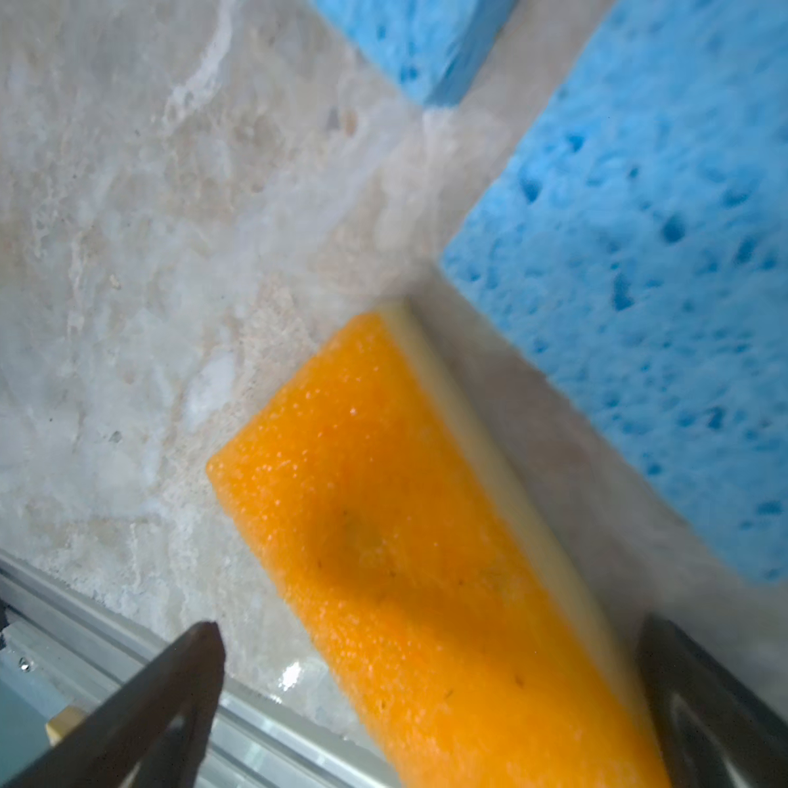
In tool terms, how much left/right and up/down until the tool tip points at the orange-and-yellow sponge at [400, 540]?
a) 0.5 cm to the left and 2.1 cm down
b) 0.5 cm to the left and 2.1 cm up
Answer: b
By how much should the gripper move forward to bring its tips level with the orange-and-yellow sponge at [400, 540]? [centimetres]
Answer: 0.7 cm.
